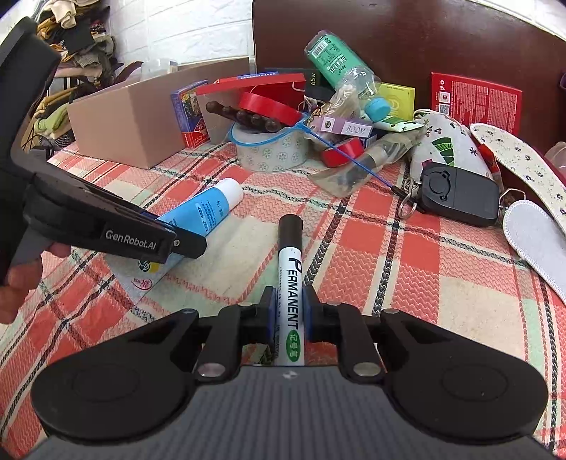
Query: What is the depth value of the surface at 167,296?
a) 9 centimeters
b) 33 centimeters
c) 17 centimeters
Result: c
Query: camera to the surface at 383,45 distance pls
a) 57 centimeters
b) 31 centimeters
Result: b
Query: Calculate the distance from the surface at 451,49 to the surface at 431,316.
a) 36 centimeters
b) 15 centimeters
c) 57 centimeters
d) 23 centimeters
Result: a
Query: Straight-line distance, the surface at 325,293 to the surface at 464,128?
a) 27 centimeters
b) 38 centimeters
Result: a
Query: What's the depth to the surface at 325,293?
a) 17 centimeters
b) 27 centimeters
c) 43 centimeters
d) 69 centimeters
Result: a
Query: From the camera's viewpoint, is the surface at 464,128 closer in than the surface at 431,316?
a) No
b) Yes
Result: a
Query: dist the surface at 254,168 to the surface at 167,296?
a) 4 centimeters
b) 11 centimeters
c) 18 centimeters
d) 7 centimeters
Result: c
